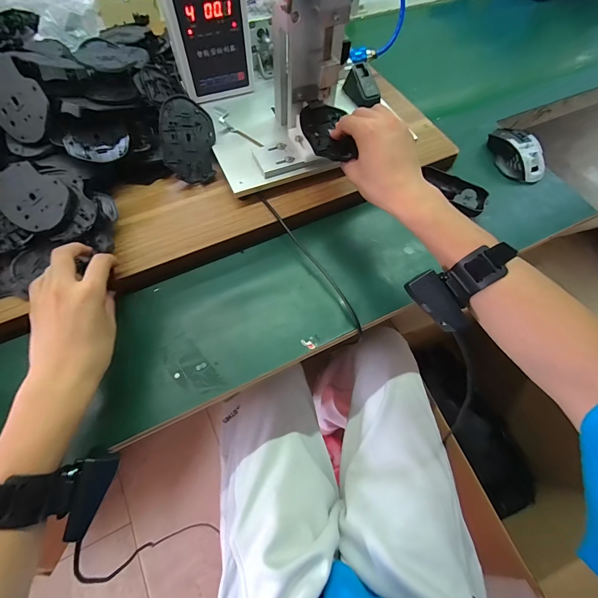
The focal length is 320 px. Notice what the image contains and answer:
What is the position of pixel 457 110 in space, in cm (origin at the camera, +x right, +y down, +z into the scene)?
(70.9, -84.3, 141.7)

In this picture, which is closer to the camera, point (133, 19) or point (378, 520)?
point (378, 520)

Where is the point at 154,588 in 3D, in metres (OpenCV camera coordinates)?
(-0.393, 0.786, 0.862)

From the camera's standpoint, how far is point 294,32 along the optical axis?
36.5cm

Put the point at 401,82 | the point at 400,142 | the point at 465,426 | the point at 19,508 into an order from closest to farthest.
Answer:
the point at 19,508 < the point at 400,142 < the point at 465,426 < the point at 401,82

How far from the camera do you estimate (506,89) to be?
1.190 metres

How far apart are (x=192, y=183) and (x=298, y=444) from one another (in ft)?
1.376

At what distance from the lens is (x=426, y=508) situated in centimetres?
43.1

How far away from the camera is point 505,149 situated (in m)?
0.532

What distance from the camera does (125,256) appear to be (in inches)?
15.79

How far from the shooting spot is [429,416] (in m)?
0.514

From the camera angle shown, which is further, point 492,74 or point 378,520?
point 492,74

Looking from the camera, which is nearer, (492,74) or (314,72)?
(314,72)

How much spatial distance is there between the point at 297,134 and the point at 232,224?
161 mm

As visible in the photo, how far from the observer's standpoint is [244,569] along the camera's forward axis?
1.305 feet

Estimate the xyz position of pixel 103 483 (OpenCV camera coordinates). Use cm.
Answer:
(-18.3, 17.3, 29.7)

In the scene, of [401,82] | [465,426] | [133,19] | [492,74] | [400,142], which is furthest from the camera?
[401,82]

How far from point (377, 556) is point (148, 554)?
0.824 meters

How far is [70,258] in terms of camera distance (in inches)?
12.71

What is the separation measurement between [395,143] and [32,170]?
0.448 m

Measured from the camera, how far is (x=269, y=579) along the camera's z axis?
0.370 meters

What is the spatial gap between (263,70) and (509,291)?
1.745 feet

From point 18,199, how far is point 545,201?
76.3cm
